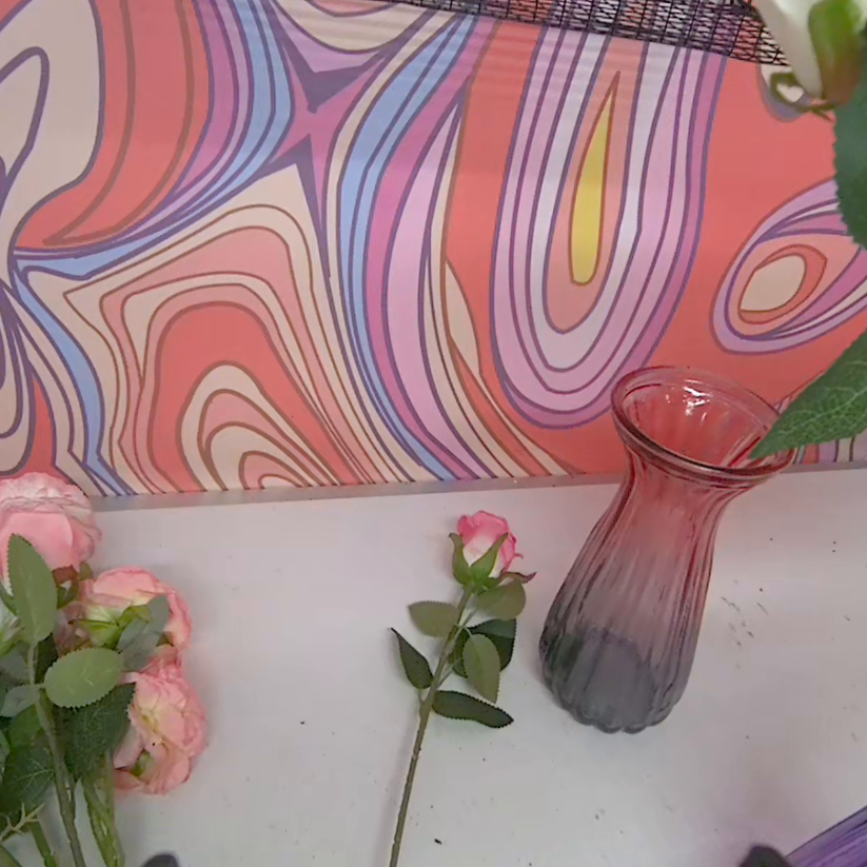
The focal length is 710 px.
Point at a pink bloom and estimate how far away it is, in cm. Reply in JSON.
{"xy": [162, 746], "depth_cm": 39.9}
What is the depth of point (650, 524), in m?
0.402
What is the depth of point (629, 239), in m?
0.600
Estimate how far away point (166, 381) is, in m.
0.577
